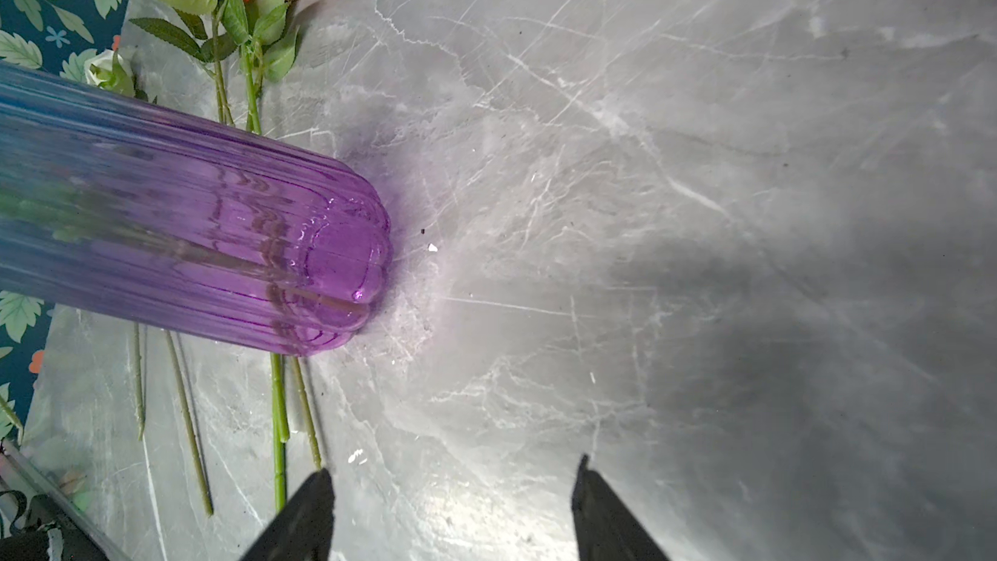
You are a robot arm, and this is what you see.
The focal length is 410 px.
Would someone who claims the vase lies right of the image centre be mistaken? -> Yes.
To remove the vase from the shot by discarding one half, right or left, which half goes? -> Left.
